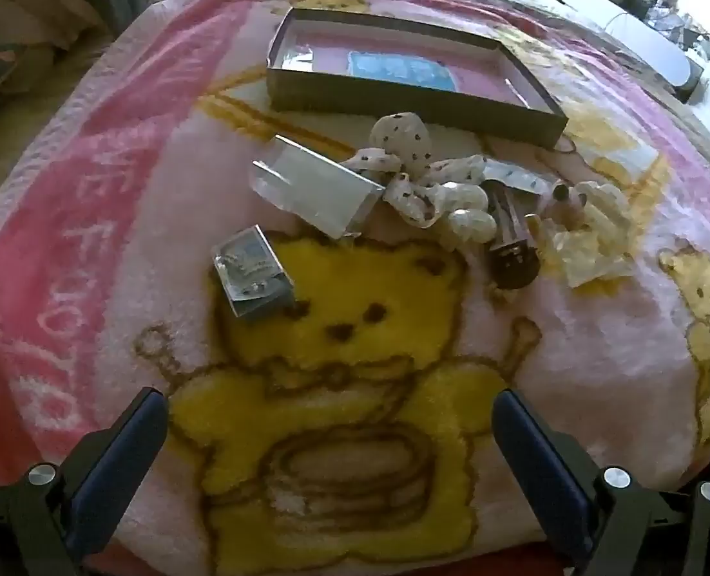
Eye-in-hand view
> Determine whether point [634, 191] is located at a distance greater than 10 centimetres from the camera. Write 1 for yes and 0 for no.
1
> How far is point [489, 471] from where the picture was taken?
18.8 centimetres
> Which would the camera see as farther away: point [228, 532] or point [189, 64]?
Point [189, 64]
> What's the straight distance from point [228, 532] over to point [260, 369]?
8.6 centimetres
> How far is point [260, 369] from where the picture was taken?
18.8 centimetres
> How far back from the lens is point [202, 502]?
16.0 centimetres
> Compute the depth of point [33, 349] in camera coordinates.
16.5 centimetres
